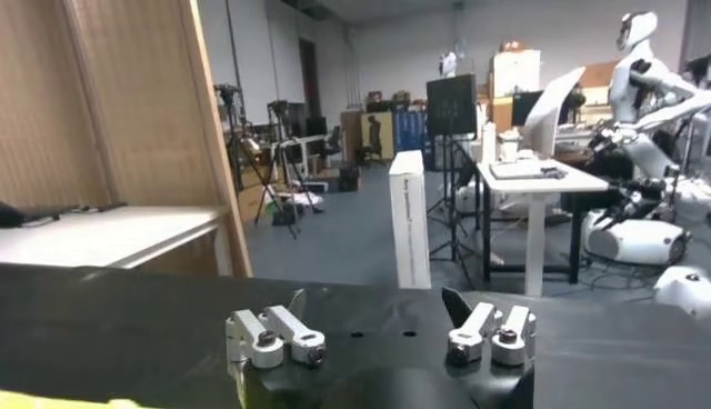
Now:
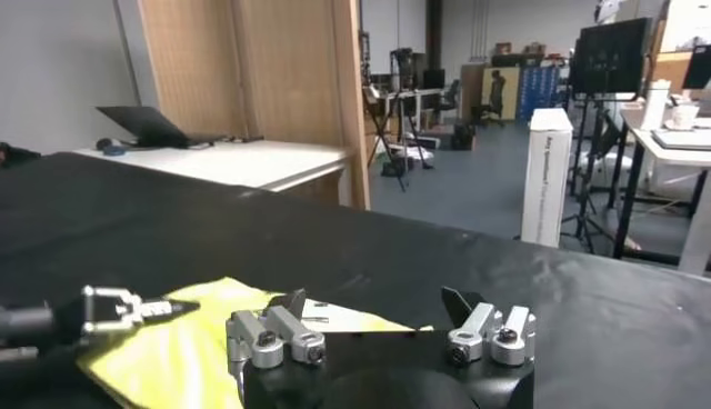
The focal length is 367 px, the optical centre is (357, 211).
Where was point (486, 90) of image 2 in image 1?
[365, 134]
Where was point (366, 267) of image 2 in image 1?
[219, 343]
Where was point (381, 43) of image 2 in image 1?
[262, 95]
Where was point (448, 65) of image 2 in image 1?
[328, 112]
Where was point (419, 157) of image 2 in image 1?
[308, 202]
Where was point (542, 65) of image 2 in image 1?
[410, 109]
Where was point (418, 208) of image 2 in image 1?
[311, 254]
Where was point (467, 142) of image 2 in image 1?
[353, 183]
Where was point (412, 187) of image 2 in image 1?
[303, 234]
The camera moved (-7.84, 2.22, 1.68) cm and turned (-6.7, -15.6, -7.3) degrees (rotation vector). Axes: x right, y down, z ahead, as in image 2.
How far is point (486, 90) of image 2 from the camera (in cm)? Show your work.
In image 1: (365, 134)
Lens distortion: small
Corrected for the turn = (365, 134) rotated by (6.7, 15.6, 7.3) degrees = (484, 91)
Shift in x = 484 - 486 = -2 px, too small to triangulate
Depth ≈ 690.7 cm
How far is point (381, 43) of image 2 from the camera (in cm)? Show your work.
In image 1: (262, 95)
Lens distortion: small
Corrected for the turn = (262, 95) rotated by (6.7, 15.6, 7.3) degrees = (380, 44)
Shift in x = 380 - 381 = -1 px, too small to triangulate
Depth ≈ 649.5 cm
